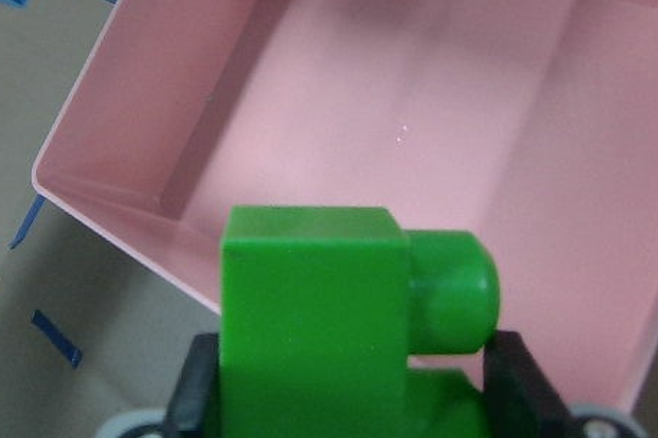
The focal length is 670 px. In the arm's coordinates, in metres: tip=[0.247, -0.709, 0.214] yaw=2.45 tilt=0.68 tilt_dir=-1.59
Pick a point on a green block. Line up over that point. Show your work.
Green block: pixel (324, 333)
Where the gripper would land: (356, 371)
Error right in the picture ≈ 0.009 m (as if seen from straight overhead; perspective puts the point's pixel left of the landing spot)
Error up in the picture ≈ 0.005 m
Picture right, in the arm's axes = (cos(yaw), sin(yaw)) = (cos(2.45), sin(2.45)) = (-0.770, 0.638)
Picture up, in the arm's axes = (-sin(yaw), cos(yaw)) = (-0.638, -0.770)
Move = error right · picture right + error up · picture up = 0.009 · (-0.770, 0.638) + 0.005 · (-0.638, -0.770) = (-0.010, 0.002) m
Target = tip + move = (0.247, -0.709) + (-0.010, 0.002) = (0.237, -0.707) m
Distance to move = √((-0.010)² + 0.002²) = 0.010 m
Lined up already (within 0.02 m)? 0.010 < 0.02, so yes
